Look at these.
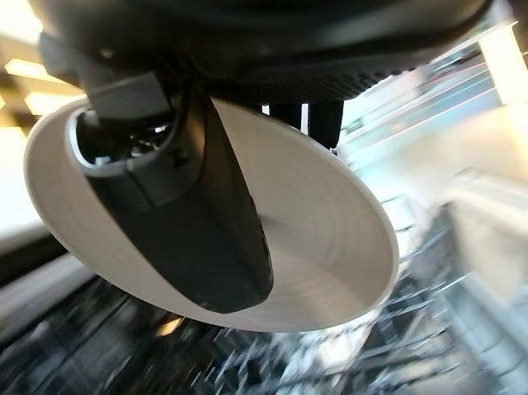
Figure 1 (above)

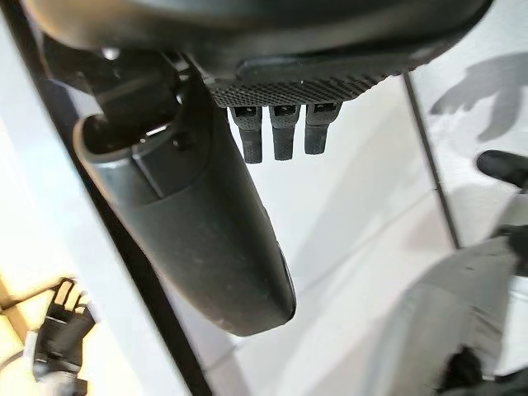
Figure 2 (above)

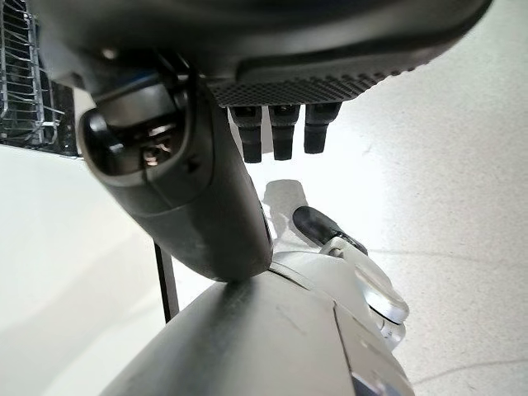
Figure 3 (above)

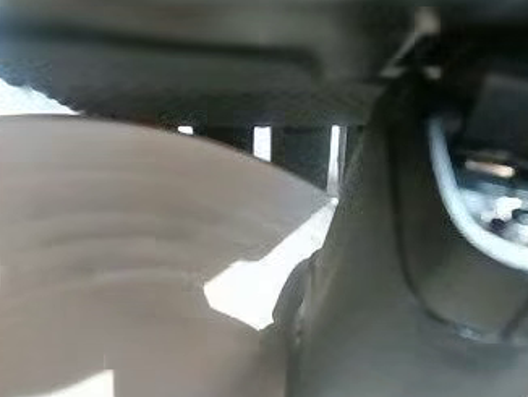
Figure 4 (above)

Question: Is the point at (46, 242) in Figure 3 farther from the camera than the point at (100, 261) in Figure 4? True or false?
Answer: True.

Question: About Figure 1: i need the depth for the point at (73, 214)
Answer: 4.9 inches.

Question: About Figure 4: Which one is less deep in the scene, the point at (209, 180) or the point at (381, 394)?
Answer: The point at (381, 394).

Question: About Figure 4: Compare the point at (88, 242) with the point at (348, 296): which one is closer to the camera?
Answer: The point at (348, 296).

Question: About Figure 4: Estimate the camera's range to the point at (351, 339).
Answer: 2.5 inches.

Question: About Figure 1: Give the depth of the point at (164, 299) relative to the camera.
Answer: 6.9 inches.

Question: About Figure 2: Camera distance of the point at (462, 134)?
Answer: 26.6 inches.

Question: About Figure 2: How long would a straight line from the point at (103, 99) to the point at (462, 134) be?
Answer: 34.0 inches.

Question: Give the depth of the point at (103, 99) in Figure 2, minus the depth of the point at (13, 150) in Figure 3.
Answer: -13.5 inches.

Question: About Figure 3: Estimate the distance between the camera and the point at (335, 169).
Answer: 25.5 inches.

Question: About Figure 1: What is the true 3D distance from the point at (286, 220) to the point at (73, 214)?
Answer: 4.2 inches.

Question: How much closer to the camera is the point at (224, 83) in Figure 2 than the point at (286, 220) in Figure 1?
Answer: 2.3 inches.

